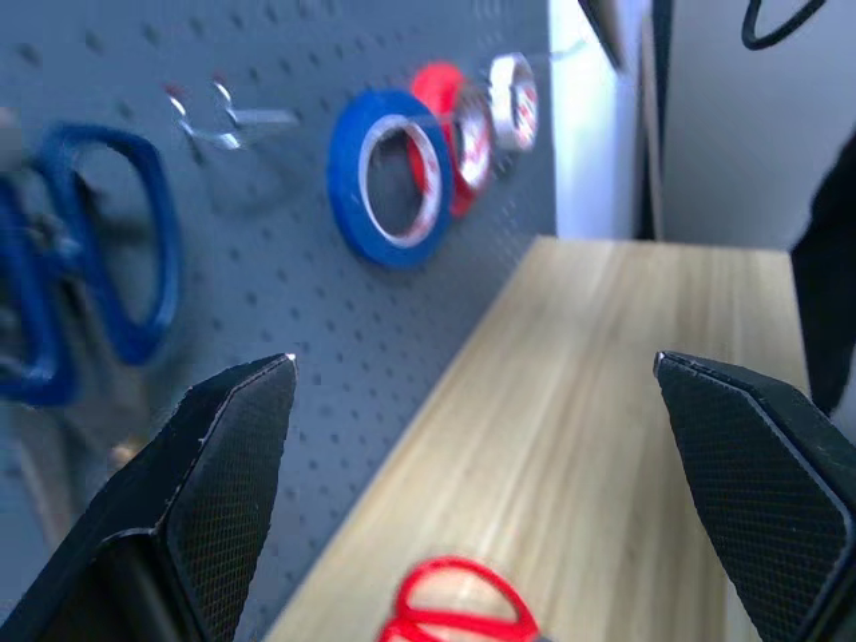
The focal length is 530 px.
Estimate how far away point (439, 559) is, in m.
0.326
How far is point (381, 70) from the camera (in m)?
0.331
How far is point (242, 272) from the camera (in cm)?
25.3
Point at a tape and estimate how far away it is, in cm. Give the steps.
Position in the image: (376, 114)
Opposite edges: (390, 90), (390, 266)
Apparent span = 266 − 90 = 176 px
True span ≈ 10.7 cm
Depth = focal length × true span ÷ apparent span = 530 × 10.7 ÷ 176 = 32.2 cm
